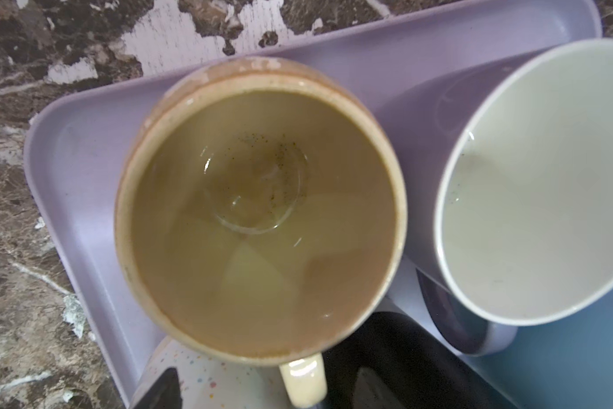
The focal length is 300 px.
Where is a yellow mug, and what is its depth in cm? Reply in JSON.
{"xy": [260, 201], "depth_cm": 15.7}
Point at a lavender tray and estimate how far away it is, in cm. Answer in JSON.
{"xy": [384, 56], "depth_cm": 15.9}
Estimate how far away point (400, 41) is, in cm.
15.7
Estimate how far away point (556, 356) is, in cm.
12.6
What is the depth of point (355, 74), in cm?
16.0
